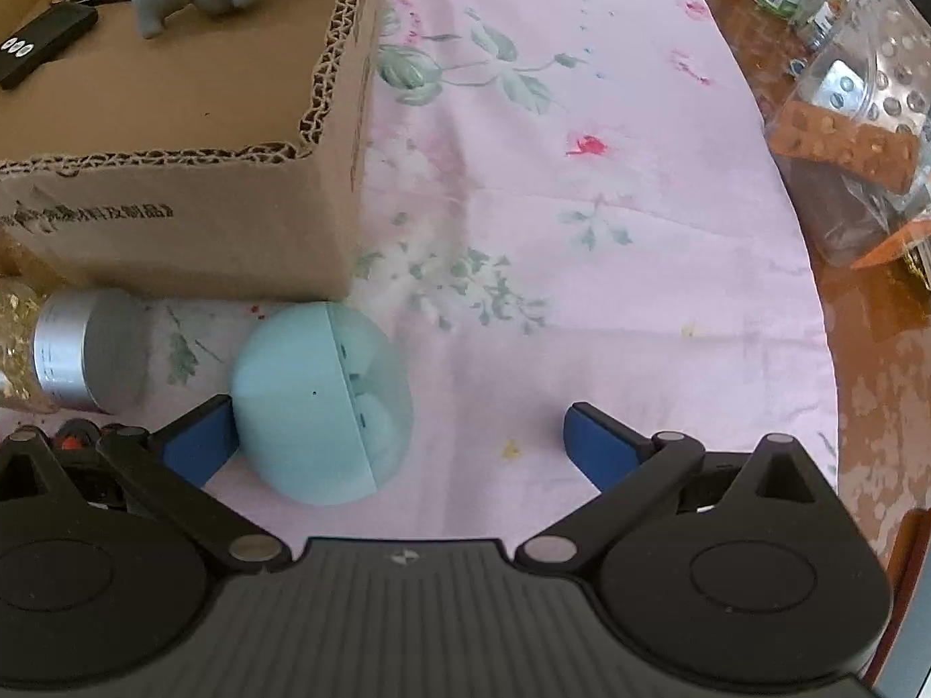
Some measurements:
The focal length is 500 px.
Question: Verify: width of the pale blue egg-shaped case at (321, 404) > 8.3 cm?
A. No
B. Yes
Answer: A.

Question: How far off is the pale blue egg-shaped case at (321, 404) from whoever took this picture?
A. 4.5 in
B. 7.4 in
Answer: A.

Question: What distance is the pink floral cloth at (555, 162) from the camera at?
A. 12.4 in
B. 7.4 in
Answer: B.

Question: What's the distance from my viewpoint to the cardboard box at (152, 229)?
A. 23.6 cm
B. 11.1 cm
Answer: B.

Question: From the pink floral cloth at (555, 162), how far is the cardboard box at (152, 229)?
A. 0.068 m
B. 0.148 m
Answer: B.

